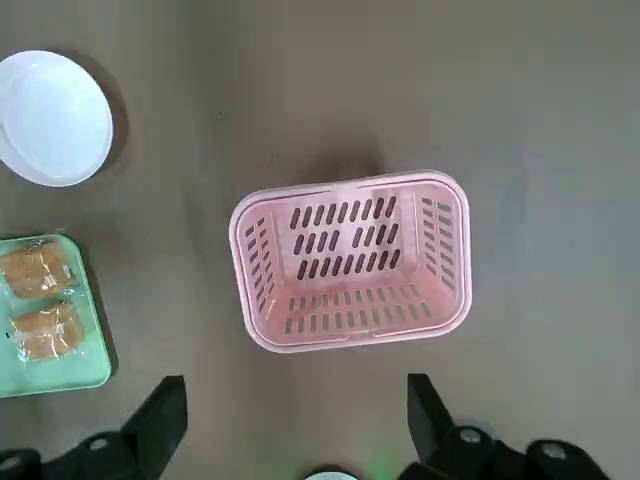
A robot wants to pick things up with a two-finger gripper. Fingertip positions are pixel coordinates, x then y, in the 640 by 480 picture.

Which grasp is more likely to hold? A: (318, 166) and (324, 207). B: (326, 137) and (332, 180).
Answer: A

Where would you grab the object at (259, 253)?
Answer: [[334, 169], [337, 201]]

